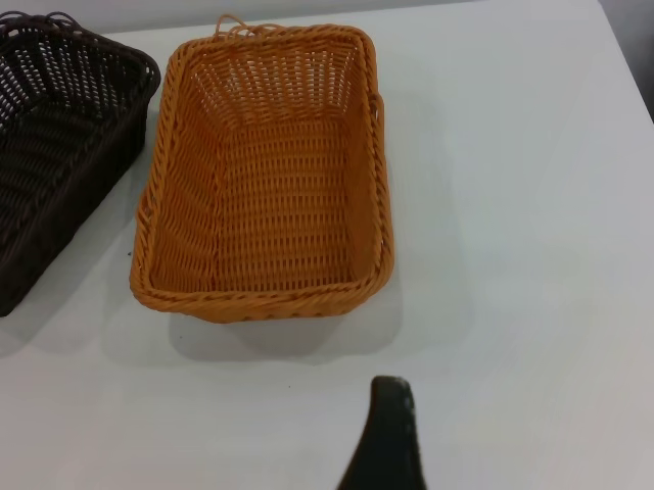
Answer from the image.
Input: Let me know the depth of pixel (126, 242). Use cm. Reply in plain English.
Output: The depth of pixel (126, 242) is 59.7 centimeters.
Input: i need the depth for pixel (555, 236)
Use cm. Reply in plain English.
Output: Pixel (555, 236) lies at roughly 55.0 centimeters from the camera.
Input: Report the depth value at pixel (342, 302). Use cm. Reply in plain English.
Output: The camera is separated from pixel (342, 302) by 43.7 centimeters.
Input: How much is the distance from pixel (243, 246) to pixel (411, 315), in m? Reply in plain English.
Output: The vector from pixel (243, 246) to pixel (411, 315) has a length of 0.166 meters.
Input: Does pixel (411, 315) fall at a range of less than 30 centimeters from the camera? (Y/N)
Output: N.
